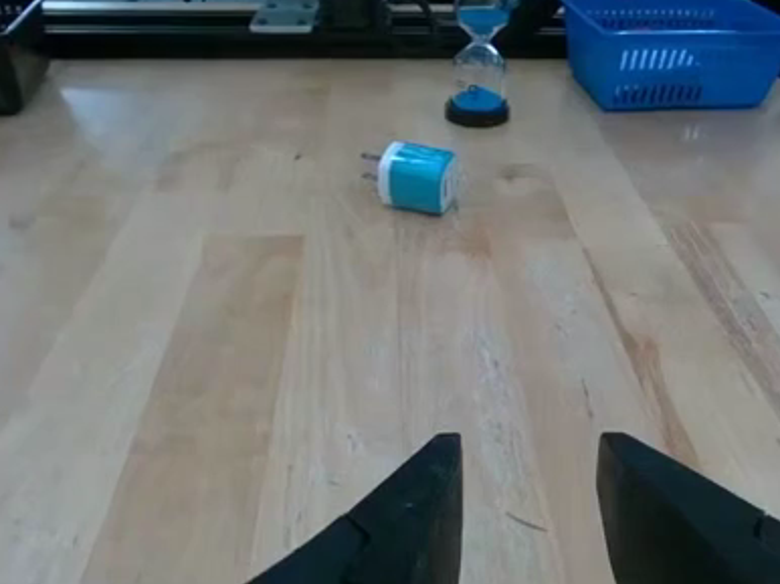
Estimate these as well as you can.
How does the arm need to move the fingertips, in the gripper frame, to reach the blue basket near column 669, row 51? 12.8 centimetres to the right; 8.9 centimetres up; 39.0 centimetres forward.
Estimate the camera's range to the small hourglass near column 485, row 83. Roughly 44.5 centimetres.
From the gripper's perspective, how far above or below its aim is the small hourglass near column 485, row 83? 6.8 centimetres up.
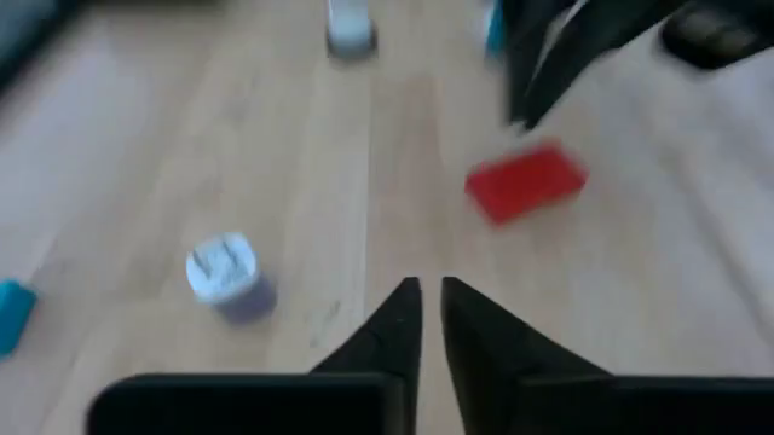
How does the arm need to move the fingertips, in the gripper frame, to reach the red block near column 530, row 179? 6.7 centimetres to the right; 0.3 centimetres up; 11.6 centimetres forward.
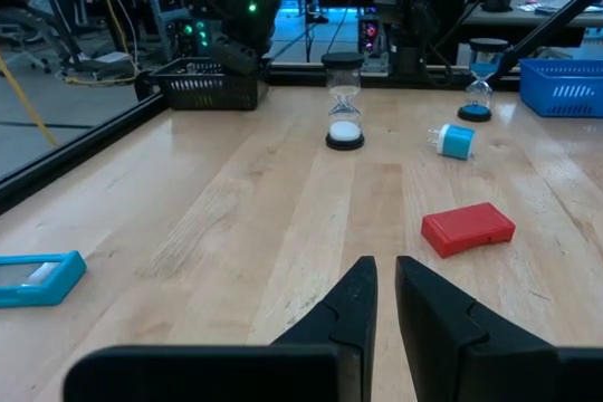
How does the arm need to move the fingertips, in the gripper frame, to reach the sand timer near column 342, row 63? 1.8 centimetres to the left; 6.6 centimetres up; 30.2 centimetres forward.
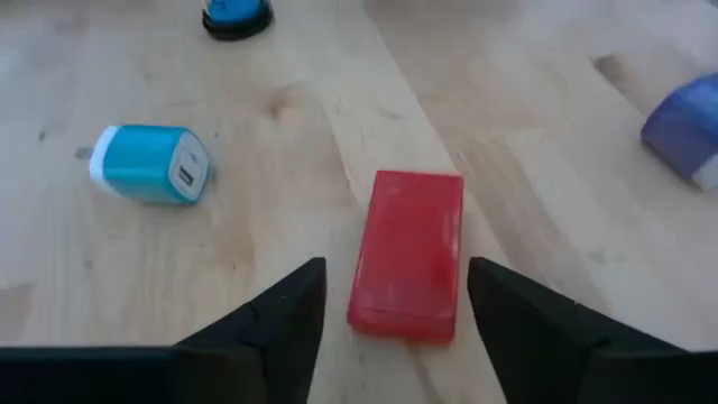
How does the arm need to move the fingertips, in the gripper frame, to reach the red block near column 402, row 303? 0.2 centimetres to the right; 0.9 centimetres down; 0.4 centimetres back.
